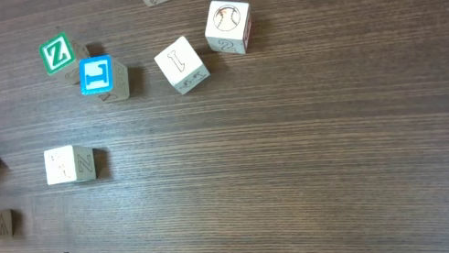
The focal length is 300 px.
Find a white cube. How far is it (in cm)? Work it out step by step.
Location: (178, 60)
Opposite edges: (168, 47), (195, 84)
Size in the image = √((195 − 168)² + (84 − 47)²) = 46 px
Real size ≈ 3.6 cm
Depth = focal length × real size / size in the image = 300 × 3.6 / 46 = 23.5 cm
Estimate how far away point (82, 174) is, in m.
0.26
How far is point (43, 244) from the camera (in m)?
0.29
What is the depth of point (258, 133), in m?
0.25
